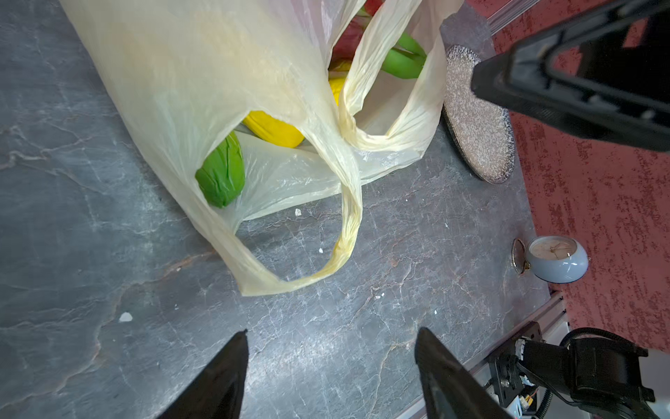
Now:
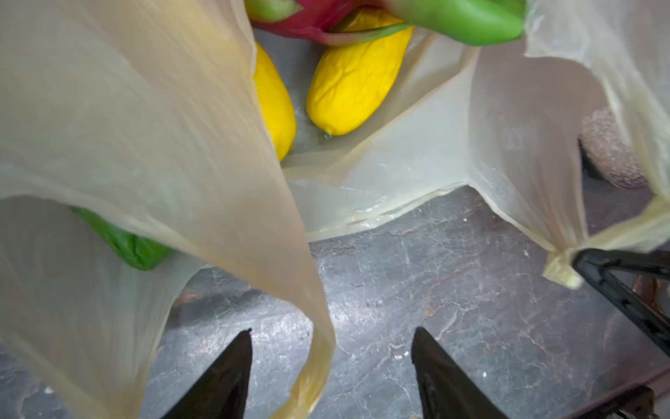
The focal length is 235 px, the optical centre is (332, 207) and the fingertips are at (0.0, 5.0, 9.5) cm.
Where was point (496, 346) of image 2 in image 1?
[439, 291]
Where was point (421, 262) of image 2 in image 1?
[384, 227]
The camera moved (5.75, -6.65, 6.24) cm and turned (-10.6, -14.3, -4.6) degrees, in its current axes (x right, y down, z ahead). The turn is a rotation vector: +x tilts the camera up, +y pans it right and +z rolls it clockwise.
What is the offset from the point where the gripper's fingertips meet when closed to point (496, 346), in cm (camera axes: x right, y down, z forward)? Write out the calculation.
In image 1: (439, 291)
Lens distortion: small
Without the rotation = (439, 291) rotated by (10.6, 14.3, 4.6) degrees = (505, 265)
Shift in y = 265 - 346 = -81 px
Pixels from centre = 265 - 207 = 58 px
Depth = (focal length × move down - pixels from centre × move ahead) / shift = (235 × (-6.65) - 58 × 6.24) / (-81) = (-1562.75 - 361.92) / (-81) = -1924.67 / (-81) = 23.8 cm
Right of the camera ≈ 16.8 cm
Down from the camera ≈ 13.3 cm
From the fingertips = (right, down, depth) - fingertips = (16.8, 13.3, 23.8) - (0.0, 5.0, 9.5) = (16.8, 8.3, 14.3) cm
Is that point where the fingertips would close? no
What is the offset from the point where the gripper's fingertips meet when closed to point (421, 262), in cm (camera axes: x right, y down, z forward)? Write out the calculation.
In image 1: (384, 227)
Lens distortion: small
Without the rotation = (384, 227) rotated by (10.6, 14.3, 4.6) degrees = (450, 190)
Shift in y = 190 - 262 = -72 px
Pixels from centre = 190 - 207 = -17 px
Depth = (focal length × move down - pixels from centre × move ahead) / shift = (235 × (-6.65) - (-17) × 6.24) / (-72) = (-1562.75 - (-106.08)) / (-72) = -1456.67 / (-72) = 20.2 cm
Right of the camera ≈ 7.7 cm
Down from the camera ≈ 4.4 cm
From the fingertips = (right, down, depth) - fingertips = (7.7, 4.4, 20.2) - (0.0, 5.0, 9.5) = (7.7, -0.6, 10.7) cm
Is that point where the fingertips would close? no
